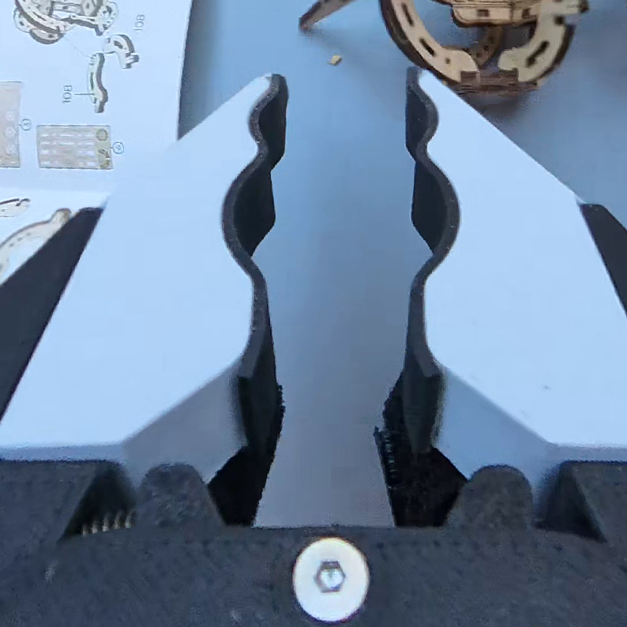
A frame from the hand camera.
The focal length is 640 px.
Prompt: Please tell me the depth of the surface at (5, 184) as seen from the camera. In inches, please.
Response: approximately 7.8 inches

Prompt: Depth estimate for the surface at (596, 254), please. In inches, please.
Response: approximately 3.3 inches

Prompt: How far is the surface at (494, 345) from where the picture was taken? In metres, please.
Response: approximately 0.076 metres

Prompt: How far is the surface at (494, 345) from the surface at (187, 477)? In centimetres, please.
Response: approximately 3.6 centimetres

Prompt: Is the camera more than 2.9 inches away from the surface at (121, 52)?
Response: yes

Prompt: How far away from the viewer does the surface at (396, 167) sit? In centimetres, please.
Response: approximately 17.3 centimetres

